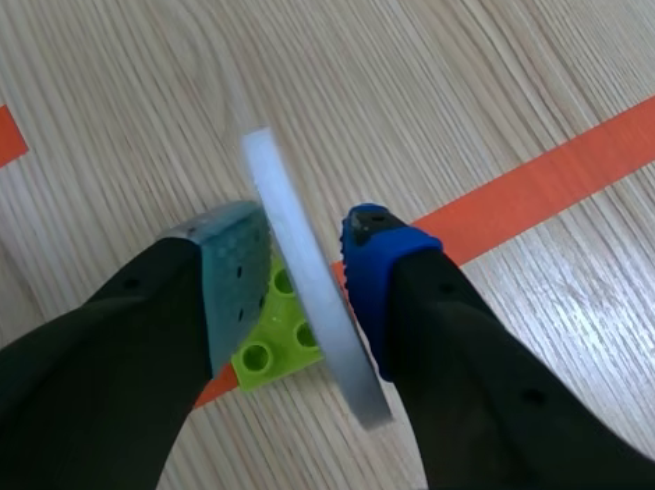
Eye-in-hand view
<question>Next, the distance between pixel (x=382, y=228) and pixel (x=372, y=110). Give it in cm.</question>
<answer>9.8 centimetres</answer>
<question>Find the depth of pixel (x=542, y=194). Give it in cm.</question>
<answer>18.5 centimetres</answer>
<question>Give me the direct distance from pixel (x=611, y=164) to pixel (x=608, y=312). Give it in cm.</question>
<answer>5.2 centimetres</answer>
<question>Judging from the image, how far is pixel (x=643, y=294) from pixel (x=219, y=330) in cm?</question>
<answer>14.4 centimetres</answer>
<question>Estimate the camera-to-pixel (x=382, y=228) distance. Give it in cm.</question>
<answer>10.5 centimetres</answer>
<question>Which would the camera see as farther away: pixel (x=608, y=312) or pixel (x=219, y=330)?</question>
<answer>Pixel (x=608, y=312)</answer>
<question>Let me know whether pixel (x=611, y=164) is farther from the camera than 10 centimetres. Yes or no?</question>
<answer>Yes</answer>
